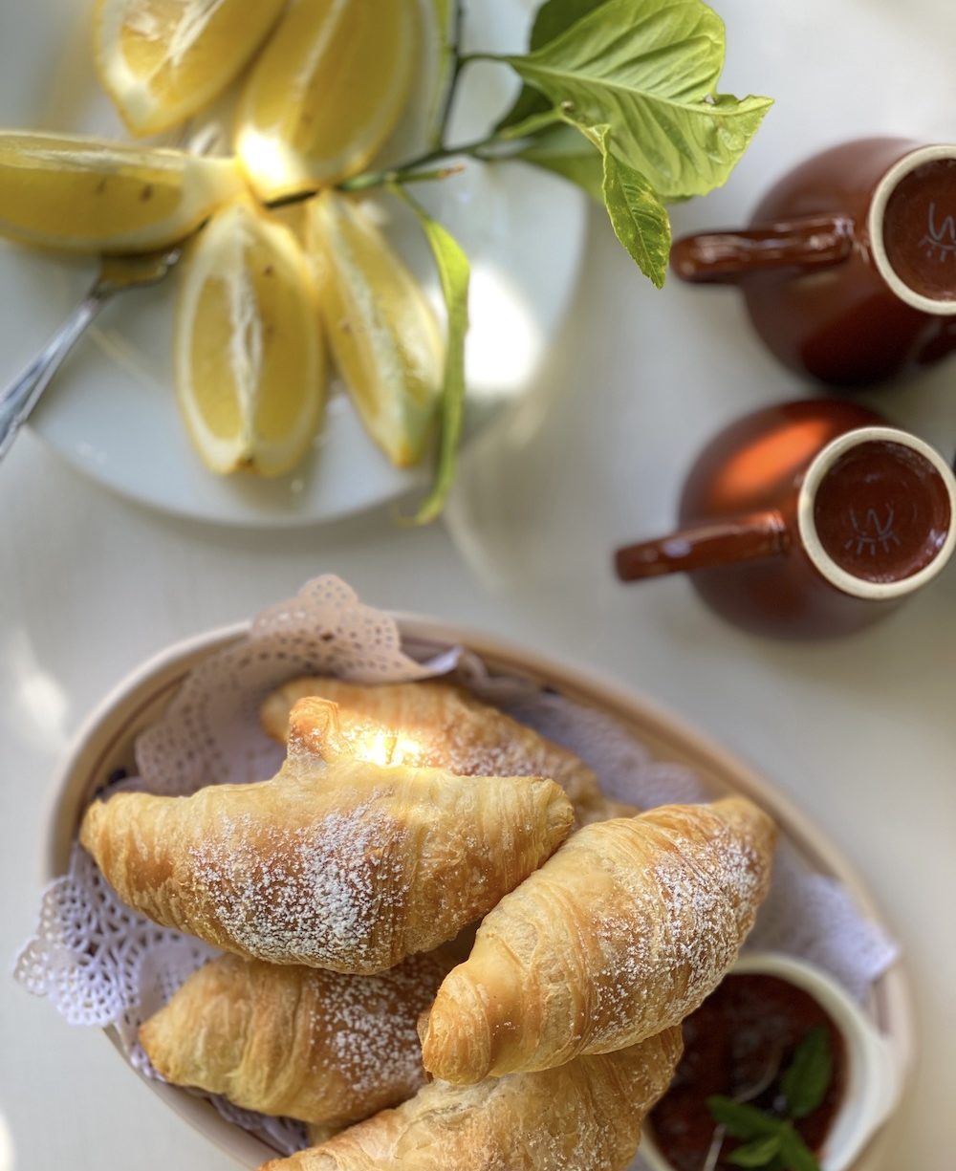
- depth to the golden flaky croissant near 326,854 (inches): 15.6
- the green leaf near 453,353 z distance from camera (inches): 17.7
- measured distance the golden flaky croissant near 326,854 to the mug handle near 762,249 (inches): 7.7
